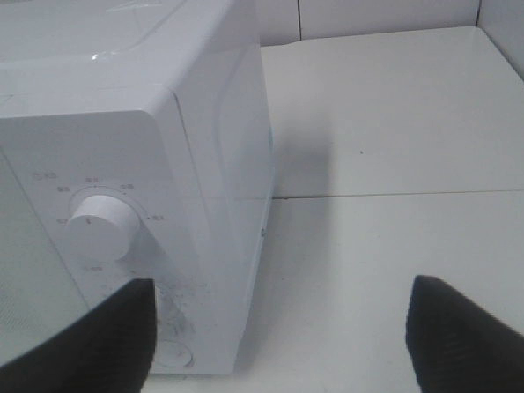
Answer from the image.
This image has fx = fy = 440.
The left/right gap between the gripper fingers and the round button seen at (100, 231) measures 10 cm left.
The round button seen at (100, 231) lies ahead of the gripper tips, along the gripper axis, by 13 cm.
